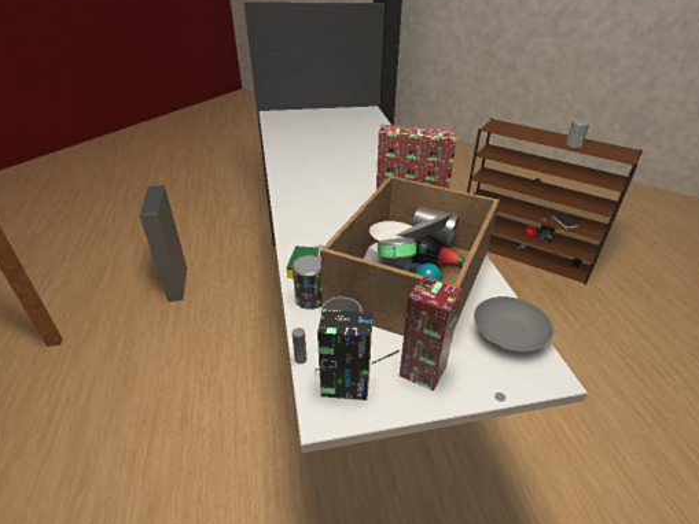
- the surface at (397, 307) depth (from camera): 37.9 inches
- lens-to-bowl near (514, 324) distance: 40.4 inches
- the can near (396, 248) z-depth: 38.7 inches
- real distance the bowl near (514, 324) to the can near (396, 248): 13.0 inches
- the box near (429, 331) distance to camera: 31.5 inches
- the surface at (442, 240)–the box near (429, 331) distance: 16.6 inches
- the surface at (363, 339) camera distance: 30.1 inches
